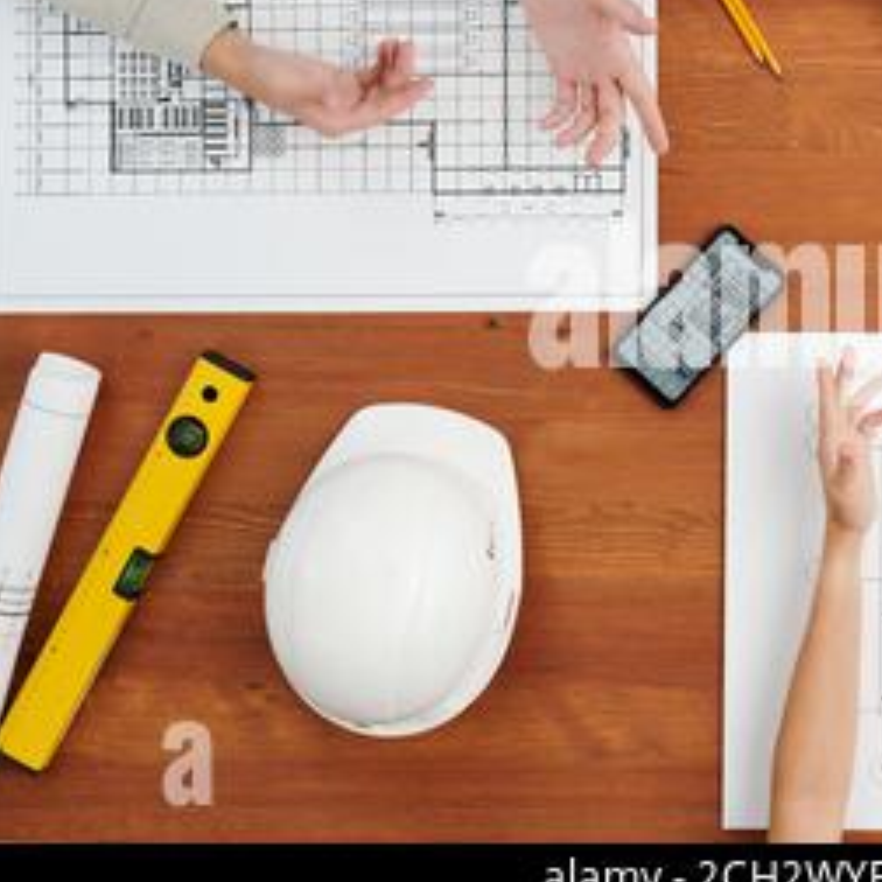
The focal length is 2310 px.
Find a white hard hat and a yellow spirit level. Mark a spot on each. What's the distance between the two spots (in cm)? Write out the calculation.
White hard hat: at (397, 572), depth: about 186.7 cm
Yellow spirit level: at (124, 561), depth: about 201.1 cm
Offset across the image: about 25.8 cm
Depth offset = 201.1 - 186.7 = 14.4 cm
Straight-line distance = sqrt(offset across the image^2 + depth offset^2) = sqrt(25.8^2 + 14.4^2) = 29.5 cm
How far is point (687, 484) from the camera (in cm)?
202.2
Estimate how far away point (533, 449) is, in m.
2.026
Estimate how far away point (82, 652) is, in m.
2.015
